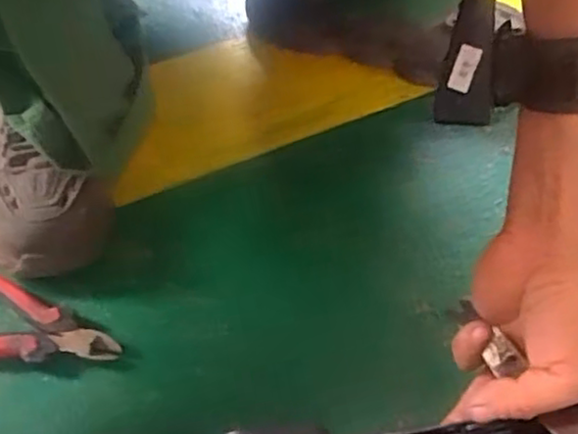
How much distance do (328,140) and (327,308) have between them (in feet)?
0.534

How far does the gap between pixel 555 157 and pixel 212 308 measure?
260 millimetres

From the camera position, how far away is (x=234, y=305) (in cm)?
49.6

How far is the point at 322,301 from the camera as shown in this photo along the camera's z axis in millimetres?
509

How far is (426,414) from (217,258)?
0.190 m

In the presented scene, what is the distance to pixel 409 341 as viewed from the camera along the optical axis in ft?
1.603

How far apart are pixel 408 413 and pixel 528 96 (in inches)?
8.88

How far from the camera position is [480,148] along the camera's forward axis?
0.570m

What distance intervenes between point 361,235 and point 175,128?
0.180 metres

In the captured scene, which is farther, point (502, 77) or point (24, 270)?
point (24, 270)

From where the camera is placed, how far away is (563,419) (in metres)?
0.345

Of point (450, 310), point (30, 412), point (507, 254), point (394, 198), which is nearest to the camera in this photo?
point (507, 254)

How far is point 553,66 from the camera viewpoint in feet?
1.096

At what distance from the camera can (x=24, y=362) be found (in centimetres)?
45.5

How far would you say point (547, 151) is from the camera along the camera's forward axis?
1.150ft

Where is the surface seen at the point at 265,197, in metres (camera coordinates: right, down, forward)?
(-0.019, -0.016, 0.559)

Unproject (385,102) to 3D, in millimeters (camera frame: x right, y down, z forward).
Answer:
(87, -103, 608)

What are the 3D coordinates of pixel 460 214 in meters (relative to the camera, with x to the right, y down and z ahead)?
(0.137, -0.002, 0.539)

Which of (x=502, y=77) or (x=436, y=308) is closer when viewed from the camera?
(x=502, y=77)

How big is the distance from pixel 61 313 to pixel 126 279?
54mm

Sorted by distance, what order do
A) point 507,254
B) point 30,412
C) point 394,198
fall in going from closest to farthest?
1. point 507,254
2. point 30,412
3. point 394,198

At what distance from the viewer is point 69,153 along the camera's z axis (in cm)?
45.5

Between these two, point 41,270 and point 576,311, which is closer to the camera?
point 576,311
